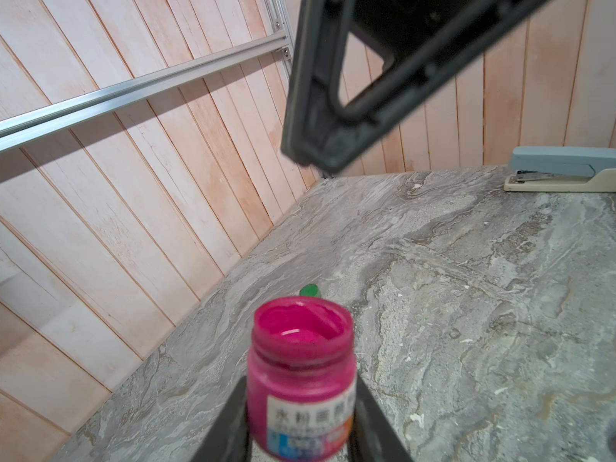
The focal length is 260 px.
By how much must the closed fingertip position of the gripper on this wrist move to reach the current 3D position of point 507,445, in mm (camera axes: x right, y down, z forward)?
(172, 118, 127)

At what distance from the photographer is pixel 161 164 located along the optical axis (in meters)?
0.493

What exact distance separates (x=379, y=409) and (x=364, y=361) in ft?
0.879

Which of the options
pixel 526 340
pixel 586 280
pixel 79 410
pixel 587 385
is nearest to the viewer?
pixel 587 385

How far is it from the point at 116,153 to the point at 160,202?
104 millimetres

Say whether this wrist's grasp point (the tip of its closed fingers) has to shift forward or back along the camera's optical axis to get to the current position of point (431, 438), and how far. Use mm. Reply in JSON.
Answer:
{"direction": "forward", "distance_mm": 147}

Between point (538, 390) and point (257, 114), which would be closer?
point (538, 390)

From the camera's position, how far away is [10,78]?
0.342 m

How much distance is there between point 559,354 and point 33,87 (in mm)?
716

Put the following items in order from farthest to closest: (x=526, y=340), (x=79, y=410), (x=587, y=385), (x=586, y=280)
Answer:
(x=79, y=410) > (x=586, y=280) > (x=526, y=340) > (x=587, y=385)

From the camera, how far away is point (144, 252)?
47.6cm

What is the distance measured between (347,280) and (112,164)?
0.442 m

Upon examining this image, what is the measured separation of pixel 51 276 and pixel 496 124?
2.842 ft

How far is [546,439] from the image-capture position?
217 millimetres

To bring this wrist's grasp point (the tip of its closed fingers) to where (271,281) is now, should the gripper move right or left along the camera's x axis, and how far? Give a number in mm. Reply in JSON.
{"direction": "left", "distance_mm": 69}

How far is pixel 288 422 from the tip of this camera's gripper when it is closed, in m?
0.029

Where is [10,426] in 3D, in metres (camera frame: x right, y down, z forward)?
(-0.418, 0.257, 0.341)

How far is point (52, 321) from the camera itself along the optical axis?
383 mm

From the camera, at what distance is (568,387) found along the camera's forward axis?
0.239 m

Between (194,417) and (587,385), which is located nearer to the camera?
(587,385)

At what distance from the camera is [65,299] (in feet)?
1.292

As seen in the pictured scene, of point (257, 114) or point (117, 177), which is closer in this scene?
point (117, 177)

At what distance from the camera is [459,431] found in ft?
0.782

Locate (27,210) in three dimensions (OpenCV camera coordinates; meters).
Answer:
(-0.407, -0.028, 0.360)

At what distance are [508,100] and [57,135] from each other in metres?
0.807

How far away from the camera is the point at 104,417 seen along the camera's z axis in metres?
0.385

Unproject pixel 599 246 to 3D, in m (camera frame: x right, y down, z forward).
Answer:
(0.361, 0.018, 0.334)
